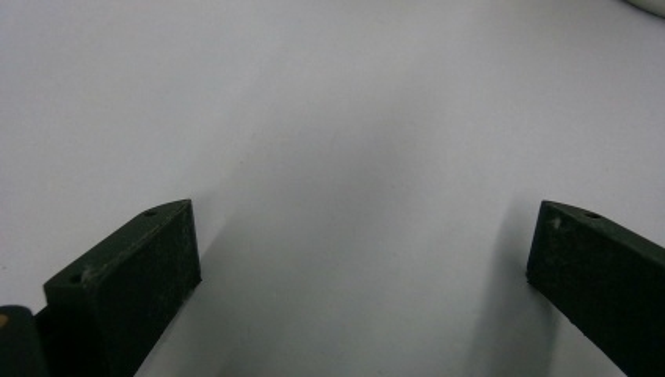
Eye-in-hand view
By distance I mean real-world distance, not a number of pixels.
How far is the spot at (581,47) from the spot at (367,107)?
0.087m.
What's the additional depth of the spot at (581,47) compared with the spot at (126,237)?
0.063m.
Is the spot at (367,107) at a shallower depth than the spot at (355,360)? Reply YES or NO.
NO.
What depth would a depth sensor at the camera report for the spot at (471,27)?
0.133m.
From the spot at (471,27), how far is the spot at (126,237)?
0.137m.
Estimate depth: the spot at (635,209).
0.104m.
For this image, is the spot at (319,206) less than 0.23m away from the camera? Reply YES or NO.
YES.
